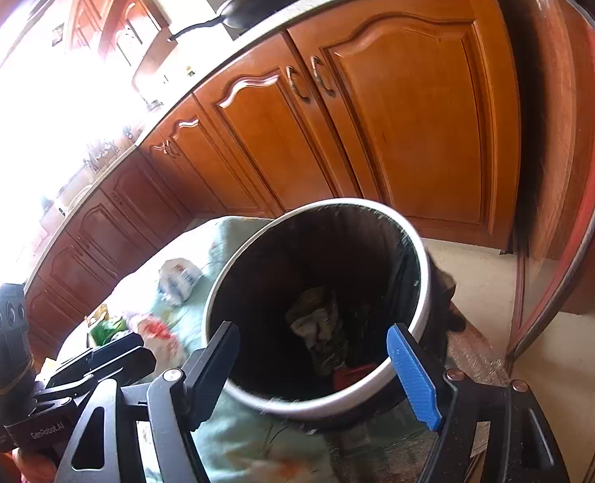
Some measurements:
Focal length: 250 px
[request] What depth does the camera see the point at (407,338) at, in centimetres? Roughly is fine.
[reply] About 9 centimetres
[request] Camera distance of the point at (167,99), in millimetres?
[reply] About 1244 millimetres
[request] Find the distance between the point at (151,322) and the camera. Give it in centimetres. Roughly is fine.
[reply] About 21 centimetres
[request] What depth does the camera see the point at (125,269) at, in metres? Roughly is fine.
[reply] About 1.35 metres
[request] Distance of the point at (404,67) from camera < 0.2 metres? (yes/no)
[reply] No
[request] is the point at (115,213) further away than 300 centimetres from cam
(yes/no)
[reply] No
